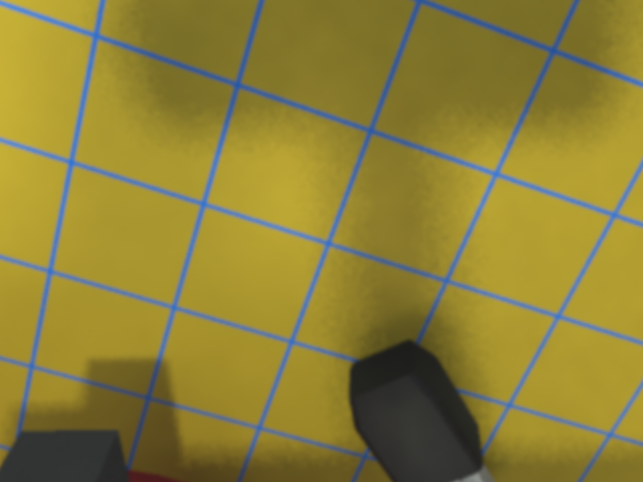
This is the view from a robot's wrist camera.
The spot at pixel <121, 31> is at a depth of five inches.
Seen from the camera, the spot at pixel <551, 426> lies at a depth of six inches.
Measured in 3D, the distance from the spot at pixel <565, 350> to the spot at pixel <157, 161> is three inches.
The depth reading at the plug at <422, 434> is six inches.
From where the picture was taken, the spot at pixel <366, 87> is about five inches away.
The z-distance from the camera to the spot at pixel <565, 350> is six inches.
